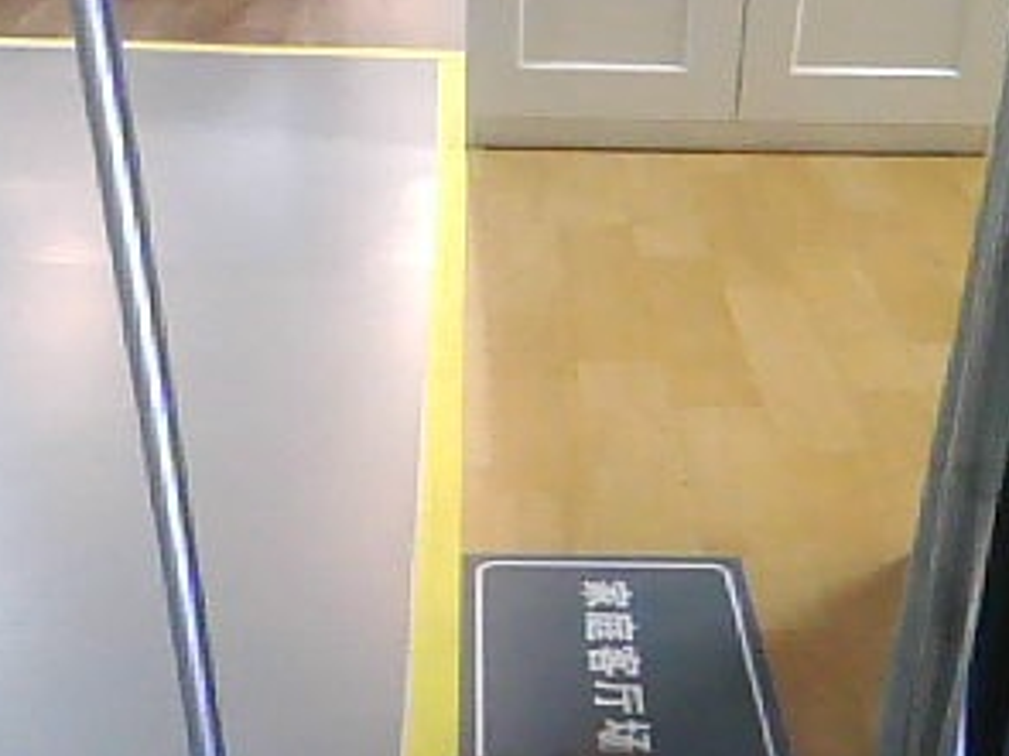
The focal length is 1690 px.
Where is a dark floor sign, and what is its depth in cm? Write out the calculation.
Pixel: (620, 655)
Edges: (466, 693), (773, 698)
Apparent size = sqrt((773 - 466)^2 + (698 - 693)^2) = 307 px
True size ≈ 29.8 cm
Depth = focal length * true size / apparent size = 1690 * 29.8 / 307 = 164.0 cm
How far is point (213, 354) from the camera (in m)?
2.296
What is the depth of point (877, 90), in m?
3.040
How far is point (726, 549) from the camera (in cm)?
187.5
